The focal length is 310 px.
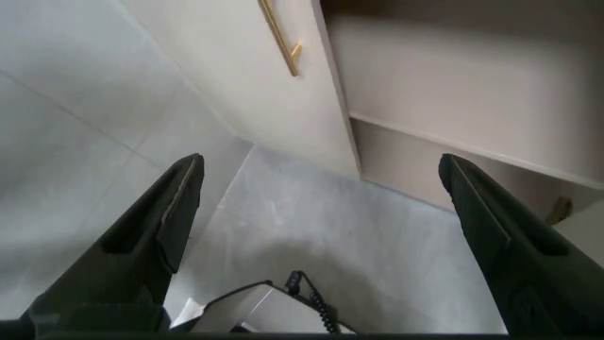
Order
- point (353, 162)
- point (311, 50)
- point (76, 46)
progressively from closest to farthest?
point (311, 50)
point (76, 46)
point (353, 162)

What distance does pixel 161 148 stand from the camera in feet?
2.562

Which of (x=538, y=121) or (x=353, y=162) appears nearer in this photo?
(x=538, y=121)

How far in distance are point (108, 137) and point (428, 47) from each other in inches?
26.44

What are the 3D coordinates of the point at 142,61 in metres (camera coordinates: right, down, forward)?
(-0.336, -0.227, 0.652)

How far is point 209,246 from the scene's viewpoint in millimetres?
1013

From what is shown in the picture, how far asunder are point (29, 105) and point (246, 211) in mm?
619

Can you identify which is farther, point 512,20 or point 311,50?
point 512,20

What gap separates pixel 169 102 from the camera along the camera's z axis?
0.744 m

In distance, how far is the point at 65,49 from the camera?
53.3cm

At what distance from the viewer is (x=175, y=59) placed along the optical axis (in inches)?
26.58

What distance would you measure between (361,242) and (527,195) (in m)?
0.404

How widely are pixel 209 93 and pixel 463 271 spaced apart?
0.759 meters

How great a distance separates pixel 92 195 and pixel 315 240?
57.3cm

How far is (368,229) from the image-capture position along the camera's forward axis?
0.875 metres

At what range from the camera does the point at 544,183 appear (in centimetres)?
66.4

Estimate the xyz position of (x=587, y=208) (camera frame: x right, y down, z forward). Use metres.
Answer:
(0.409, 0.056, 0.442)

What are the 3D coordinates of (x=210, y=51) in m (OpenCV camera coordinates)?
(-0.158, -0.207, 0.543)

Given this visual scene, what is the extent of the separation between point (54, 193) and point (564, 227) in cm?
92.6

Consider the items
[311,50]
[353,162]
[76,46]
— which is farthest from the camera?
[353,162]

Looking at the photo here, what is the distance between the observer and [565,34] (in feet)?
1.667

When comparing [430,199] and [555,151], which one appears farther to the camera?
[430,199]

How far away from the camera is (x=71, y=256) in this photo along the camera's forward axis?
0.699 meters
